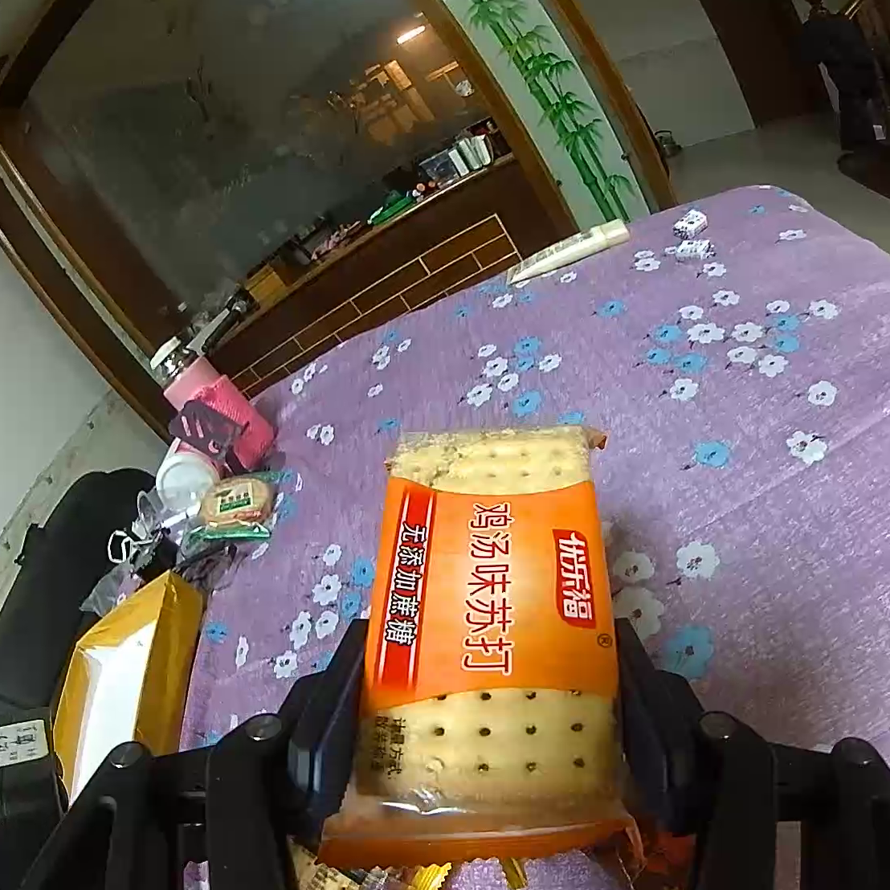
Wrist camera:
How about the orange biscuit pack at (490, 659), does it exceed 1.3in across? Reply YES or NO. YES.
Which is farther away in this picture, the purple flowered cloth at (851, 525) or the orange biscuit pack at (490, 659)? the purple flowered cloth
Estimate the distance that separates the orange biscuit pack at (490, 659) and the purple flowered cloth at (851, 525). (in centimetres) That's roughly 16.9cm.
